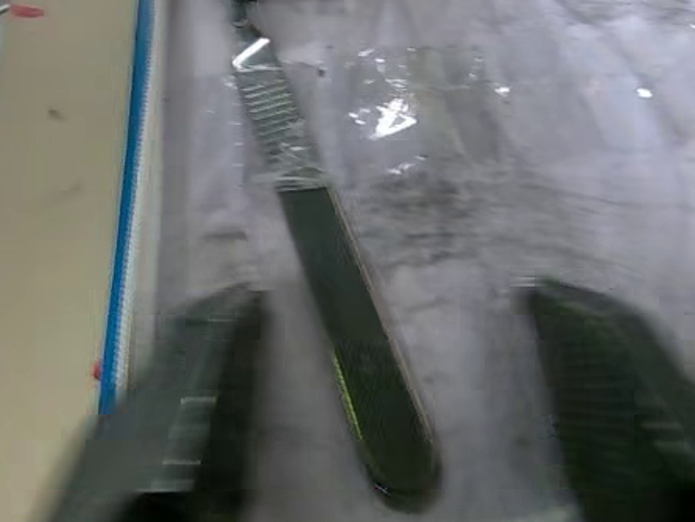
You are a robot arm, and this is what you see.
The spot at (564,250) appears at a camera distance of 11.1 cm.
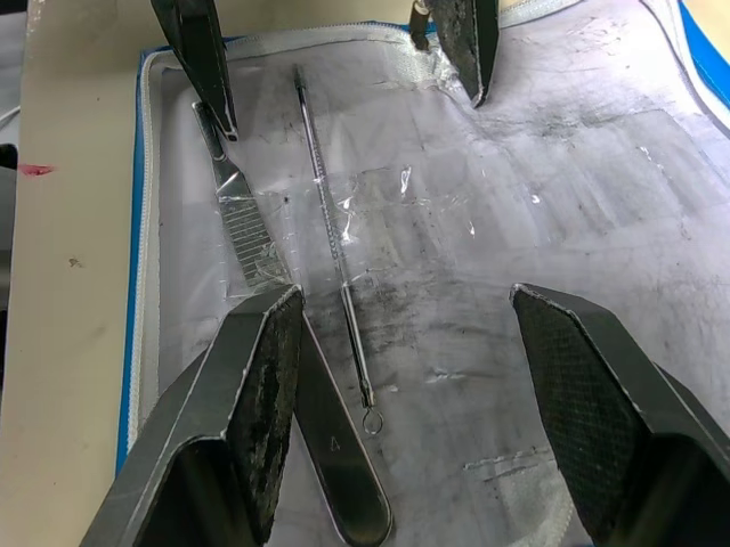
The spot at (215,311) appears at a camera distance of 10.6 cm.
